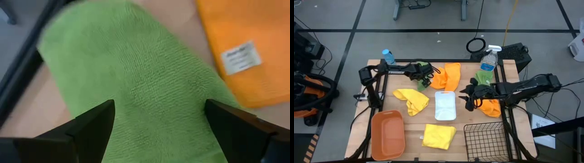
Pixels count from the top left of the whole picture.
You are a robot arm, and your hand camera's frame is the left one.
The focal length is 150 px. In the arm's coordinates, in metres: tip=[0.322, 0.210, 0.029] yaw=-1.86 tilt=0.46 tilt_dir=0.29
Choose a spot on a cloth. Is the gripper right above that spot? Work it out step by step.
Cloth: at (150, 77)
Going straight down, the gripper lands at: (162, 106)
Error right in the picture ≈ -0.010 m
Error up in the picture ≈ 0.024 m
Picture right, in the arm's axes = (cos(yaw), sin(yaw)) = (cos(-1.86), sin(-1.86)) = (-0.285, -0.958)
Picture up, in the arm's axes = (-sin(yaw), cos(yaw)) = (0.958, -0.285)
Move = error right × picture right + error up × picture up = -0.010 × (-0.285, -0.958) + 0.024 × (0.958, -0.285) = (0.026, 0.003) m
Goal = tip + move = (0.322, 0.210) + (0.026, 0.003) = (0.348, 0.213) m
Length of the move = √(0.026² + 0.003²) = 0.026 m
Lined up (within 0.02 m)? 0.026 ≥ 0.02, so no
